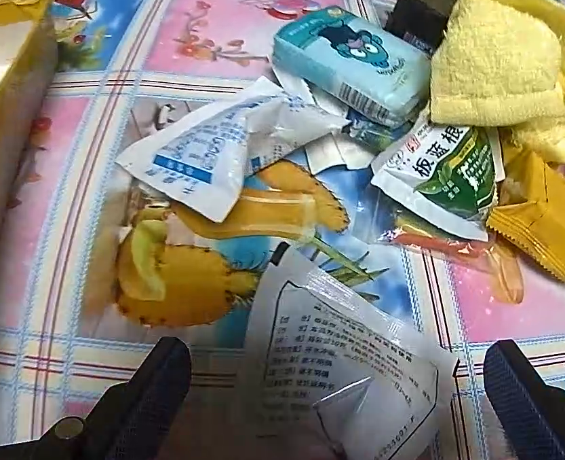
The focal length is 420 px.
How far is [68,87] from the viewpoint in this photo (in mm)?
195

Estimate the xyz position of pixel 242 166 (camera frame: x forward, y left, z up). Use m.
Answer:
(0.148, 0.014, 0.023)

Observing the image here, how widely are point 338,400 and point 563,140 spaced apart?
0.594 feet

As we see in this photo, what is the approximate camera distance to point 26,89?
15.7 cm

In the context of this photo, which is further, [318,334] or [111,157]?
[111,157]

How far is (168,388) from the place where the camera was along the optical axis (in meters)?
0.090

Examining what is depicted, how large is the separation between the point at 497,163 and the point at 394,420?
138 mm

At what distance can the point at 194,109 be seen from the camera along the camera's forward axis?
198 millimetres

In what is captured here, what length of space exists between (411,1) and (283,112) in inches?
4.21

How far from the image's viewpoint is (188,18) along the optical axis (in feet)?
0.795

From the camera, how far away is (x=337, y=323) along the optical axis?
0.139 meters

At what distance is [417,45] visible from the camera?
20.4 cm

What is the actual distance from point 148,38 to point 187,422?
210mm

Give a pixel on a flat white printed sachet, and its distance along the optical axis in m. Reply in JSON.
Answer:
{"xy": [343, 372], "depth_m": 0.133}

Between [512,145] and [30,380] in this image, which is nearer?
[30,380]

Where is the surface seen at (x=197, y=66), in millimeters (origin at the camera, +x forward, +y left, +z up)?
(217, 49, 89)

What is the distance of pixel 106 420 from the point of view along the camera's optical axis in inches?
2.84

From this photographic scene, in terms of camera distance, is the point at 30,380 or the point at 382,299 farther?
the point at 382,299
